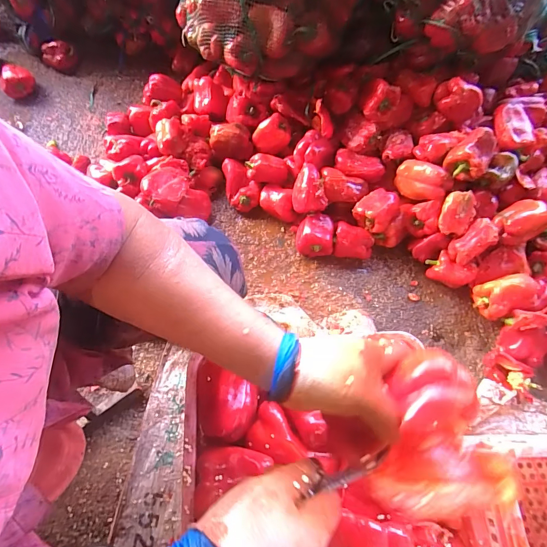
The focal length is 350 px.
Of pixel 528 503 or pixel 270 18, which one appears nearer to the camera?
pixel 528 503

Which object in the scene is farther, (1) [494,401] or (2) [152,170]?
(2) [152,170]

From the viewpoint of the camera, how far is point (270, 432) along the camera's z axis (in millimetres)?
449

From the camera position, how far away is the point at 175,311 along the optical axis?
29.9 cm

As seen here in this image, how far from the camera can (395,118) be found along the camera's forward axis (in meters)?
0.928

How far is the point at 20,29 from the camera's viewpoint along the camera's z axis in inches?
42.37

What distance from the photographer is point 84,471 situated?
0.670 metres

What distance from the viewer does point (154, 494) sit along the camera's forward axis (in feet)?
2.176

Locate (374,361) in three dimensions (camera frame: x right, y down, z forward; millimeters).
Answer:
(90, 79, 324)

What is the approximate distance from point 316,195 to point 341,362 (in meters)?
0.607

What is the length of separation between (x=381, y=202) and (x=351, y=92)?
32.1cm

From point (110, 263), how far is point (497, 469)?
1.191 ft

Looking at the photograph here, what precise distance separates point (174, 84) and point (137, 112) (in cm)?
13.8

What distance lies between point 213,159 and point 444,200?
0.602 meters

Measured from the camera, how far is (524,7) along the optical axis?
2.723 feet

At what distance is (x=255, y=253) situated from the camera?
91.1 centimetres

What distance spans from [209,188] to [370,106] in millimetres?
466

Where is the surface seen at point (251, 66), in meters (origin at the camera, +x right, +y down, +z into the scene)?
(-0.055, -0.503, 0.834)

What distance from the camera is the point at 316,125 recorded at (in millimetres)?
929

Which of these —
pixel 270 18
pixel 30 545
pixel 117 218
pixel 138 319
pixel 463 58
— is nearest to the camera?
pixel 117 218

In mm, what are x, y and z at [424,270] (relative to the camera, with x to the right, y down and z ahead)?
(382, -9, 921)

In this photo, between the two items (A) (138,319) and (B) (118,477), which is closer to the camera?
(A) (138,319)

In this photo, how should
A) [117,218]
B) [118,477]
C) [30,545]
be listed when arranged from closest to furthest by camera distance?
1. [117,218]
2. [30,545]
3. [118,477]
